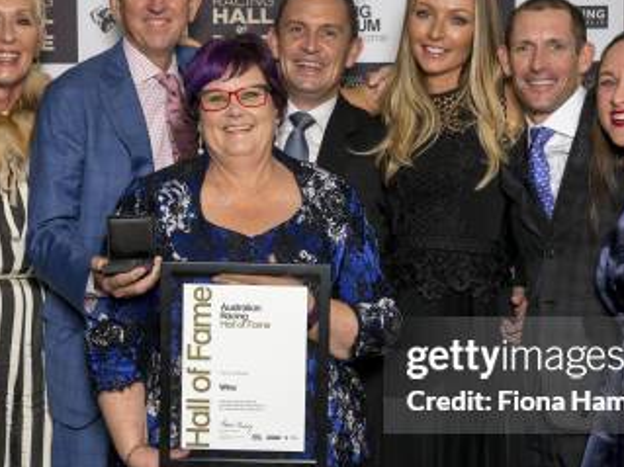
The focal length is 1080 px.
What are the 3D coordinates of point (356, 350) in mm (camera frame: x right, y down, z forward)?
(89, 232, 2132)

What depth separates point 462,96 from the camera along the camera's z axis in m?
2.82

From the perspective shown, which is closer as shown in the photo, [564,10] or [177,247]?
[177,247]

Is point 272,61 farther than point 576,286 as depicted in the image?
No

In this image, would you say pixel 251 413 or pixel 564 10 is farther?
pixel 564 10

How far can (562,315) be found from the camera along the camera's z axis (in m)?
2.64

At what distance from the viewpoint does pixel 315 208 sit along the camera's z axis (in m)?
2.15

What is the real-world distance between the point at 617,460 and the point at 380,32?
5.45 ft

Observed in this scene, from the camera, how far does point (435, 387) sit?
271 cm

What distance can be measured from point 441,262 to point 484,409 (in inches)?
15.5

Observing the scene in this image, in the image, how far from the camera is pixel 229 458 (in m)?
2.00

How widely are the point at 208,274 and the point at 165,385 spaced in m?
0.23

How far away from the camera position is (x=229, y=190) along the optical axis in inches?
84.8

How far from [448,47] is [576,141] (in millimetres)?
406

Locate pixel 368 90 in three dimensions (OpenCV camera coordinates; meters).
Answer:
(0.16, -0.41, 3.10)

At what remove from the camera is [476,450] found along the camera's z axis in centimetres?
270

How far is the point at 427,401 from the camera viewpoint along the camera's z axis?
8.86 feet

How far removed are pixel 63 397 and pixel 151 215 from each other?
79 cm

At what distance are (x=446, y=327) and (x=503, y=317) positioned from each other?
0.16m

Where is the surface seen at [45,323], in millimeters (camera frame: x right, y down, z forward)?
(-676, 229, 2717)

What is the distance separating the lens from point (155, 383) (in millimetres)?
2103
